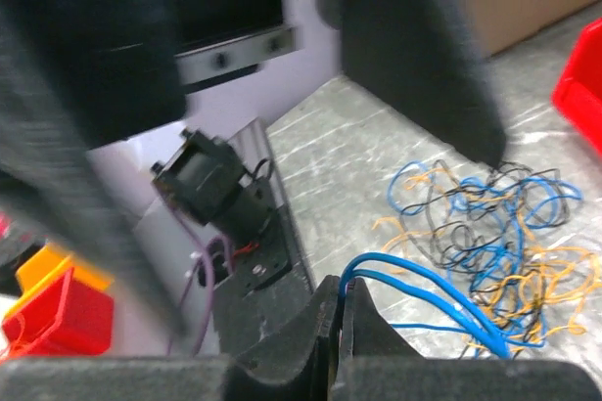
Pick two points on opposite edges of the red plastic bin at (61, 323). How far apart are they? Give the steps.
True size ≈ 13.7 cm
Edge pixels: (16, 312), (113, 312)
Size in the image = 113 - 16 = 97 px
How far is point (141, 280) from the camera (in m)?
0.07
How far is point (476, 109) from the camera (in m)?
0.11
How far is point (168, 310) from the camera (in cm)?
7.4
